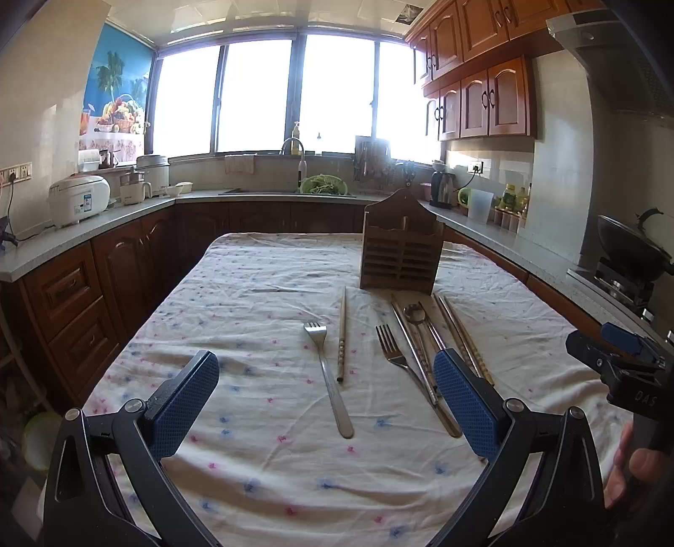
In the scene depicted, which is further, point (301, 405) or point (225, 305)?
point (225, 305)

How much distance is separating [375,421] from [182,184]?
179.5 centimetres

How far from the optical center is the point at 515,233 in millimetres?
966

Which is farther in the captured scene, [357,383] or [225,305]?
[225,305]

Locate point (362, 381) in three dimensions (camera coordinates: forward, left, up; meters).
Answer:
(0.261, -0.041, -0.112)

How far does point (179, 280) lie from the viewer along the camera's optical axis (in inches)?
57.68

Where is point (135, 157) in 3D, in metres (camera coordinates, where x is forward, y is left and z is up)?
(1.581, 1.584, 0.991)

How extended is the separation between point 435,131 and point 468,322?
173.3 centimetres

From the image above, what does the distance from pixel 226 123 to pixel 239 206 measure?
3.459 ft

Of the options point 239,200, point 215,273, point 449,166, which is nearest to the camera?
point 215,273

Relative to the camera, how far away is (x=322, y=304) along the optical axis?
0.408m

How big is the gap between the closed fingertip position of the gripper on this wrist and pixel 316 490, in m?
0.124

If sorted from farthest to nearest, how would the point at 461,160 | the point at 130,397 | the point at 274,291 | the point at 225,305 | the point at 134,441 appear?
the point at 461,160, the point at 274,291, the point at 225,305, the point at 130,397, the point at 134,441

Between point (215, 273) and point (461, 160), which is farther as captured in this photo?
point (461, 160)

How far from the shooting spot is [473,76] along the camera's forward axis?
96.3cm

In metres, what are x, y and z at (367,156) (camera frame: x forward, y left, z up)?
(1.613, -0.290, 0.812)

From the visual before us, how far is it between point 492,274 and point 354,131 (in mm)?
1745

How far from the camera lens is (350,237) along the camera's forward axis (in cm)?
71.5

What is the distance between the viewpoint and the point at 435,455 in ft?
0.557

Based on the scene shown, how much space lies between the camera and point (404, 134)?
1.874m

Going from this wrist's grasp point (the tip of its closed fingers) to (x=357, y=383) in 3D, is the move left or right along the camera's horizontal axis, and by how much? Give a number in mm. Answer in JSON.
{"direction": "right", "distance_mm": 35}

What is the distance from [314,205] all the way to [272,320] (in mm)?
1107

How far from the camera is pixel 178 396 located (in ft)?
0.233

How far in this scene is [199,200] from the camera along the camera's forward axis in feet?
4.290

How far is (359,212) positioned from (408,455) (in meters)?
1.332

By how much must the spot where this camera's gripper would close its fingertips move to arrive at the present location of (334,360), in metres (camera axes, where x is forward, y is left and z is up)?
(0.160, -0.012, -0.062)

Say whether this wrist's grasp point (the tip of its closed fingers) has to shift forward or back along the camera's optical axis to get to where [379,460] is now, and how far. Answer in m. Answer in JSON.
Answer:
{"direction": "forward", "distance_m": 0.040}
